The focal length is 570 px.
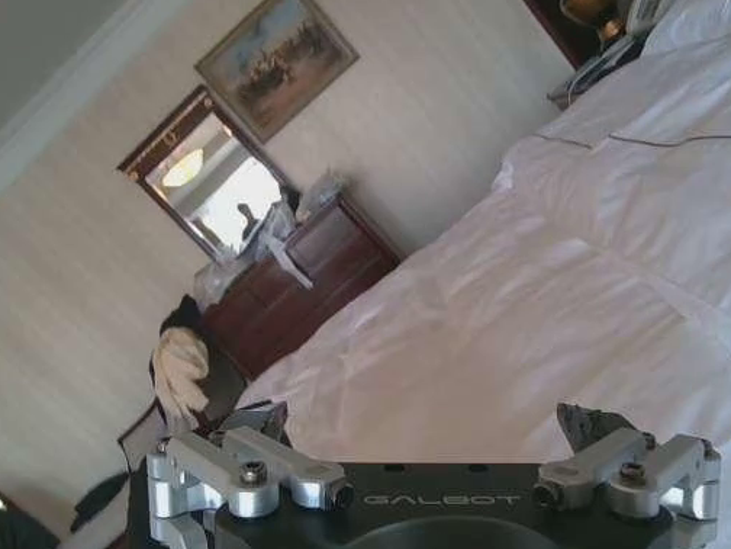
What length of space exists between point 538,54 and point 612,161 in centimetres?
295.7

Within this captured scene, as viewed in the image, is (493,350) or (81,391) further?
(81,391)

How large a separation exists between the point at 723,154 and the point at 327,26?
3.24m

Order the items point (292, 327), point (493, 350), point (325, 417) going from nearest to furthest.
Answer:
point (493, 350) < point (325, 417) < point (292, 327)

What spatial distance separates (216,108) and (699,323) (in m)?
3.46

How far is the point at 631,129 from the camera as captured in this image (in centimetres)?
92.1

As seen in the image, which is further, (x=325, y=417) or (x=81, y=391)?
(x=81, y=391)

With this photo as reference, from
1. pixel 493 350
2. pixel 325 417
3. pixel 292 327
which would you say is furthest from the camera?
pixel 292 327

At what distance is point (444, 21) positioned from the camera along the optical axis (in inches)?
136.48

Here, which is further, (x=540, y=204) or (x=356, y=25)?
(x=356, y=25)

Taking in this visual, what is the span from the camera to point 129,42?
11.588 ft

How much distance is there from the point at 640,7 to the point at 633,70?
0.74 meters

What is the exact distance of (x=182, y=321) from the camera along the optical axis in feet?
11.03

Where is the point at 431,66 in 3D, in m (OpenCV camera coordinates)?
(0.414, -1.297, 3.527)

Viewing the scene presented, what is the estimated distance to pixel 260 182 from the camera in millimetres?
3647

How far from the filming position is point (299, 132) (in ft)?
11.91

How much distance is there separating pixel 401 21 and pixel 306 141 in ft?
3.07

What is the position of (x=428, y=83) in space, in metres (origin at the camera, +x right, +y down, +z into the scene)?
(0.399, -1.196, 3.551)

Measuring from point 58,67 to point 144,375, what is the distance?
2.03 metres

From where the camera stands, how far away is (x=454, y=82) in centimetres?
354.6

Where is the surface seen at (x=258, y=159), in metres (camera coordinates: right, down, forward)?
(-0.665, -0.725, 3.619)

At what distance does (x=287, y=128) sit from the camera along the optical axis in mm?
3625

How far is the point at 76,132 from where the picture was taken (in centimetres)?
365.8
